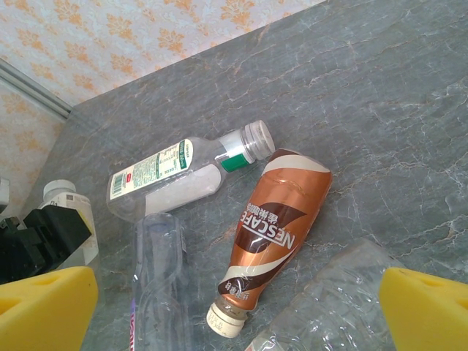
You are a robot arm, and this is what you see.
If someone meant to list the brown coffee bottle at (267, 234) and the green-banded bottle at (183, 170) from left to right but mistakenly went right to left, which would they name first, the green-banded bottle at (183, 170) or the brown coffee bottle at (267, 234)? Answer: the brown coffee bottle
If the image gets a direction arrow showing which way the gripper must move to reach the green-banded bottle at (183, 170), does it point right or left? Answer: left
